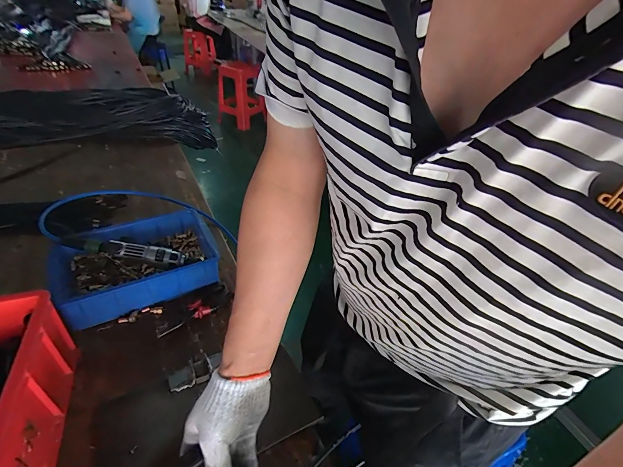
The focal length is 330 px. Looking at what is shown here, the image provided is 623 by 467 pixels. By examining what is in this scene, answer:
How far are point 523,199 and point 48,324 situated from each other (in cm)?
63.2

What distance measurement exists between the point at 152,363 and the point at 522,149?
612 mm

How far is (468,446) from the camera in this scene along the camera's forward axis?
1.335ft

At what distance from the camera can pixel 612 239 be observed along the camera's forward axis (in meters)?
0.15

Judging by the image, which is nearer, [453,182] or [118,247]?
[453,182]

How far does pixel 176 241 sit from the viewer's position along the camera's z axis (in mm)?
789

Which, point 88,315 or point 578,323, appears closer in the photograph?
point 578,323

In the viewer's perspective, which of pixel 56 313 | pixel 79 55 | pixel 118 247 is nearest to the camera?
pixel 56 313

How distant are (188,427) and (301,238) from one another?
0.862 ft

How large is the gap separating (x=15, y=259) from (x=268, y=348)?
0.71 metres

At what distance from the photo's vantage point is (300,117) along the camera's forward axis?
326mm

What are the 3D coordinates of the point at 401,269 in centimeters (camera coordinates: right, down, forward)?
(7.2, 2.8, 26.6)

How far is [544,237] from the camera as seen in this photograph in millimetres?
171

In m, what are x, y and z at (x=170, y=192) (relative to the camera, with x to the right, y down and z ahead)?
(-0.465, -0.134, 1.101)

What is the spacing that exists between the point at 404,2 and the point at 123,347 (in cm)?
64.9

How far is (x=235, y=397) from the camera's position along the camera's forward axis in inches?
14.75

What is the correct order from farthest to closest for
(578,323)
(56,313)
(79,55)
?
(79,55) > (56,313) > (578,323)

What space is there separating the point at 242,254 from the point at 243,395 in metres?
0.16

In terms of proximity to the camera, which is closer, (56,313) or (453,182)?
(453,182)

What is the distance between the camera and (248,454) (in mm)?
413

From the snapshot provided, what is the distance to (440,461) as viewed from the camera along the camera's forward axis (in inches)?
17.09

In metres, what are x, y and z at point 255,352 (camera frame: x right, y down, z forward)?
(-0.066, 0.141, 0.395)

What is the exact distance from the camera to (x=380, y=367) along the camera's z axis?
48.6cm
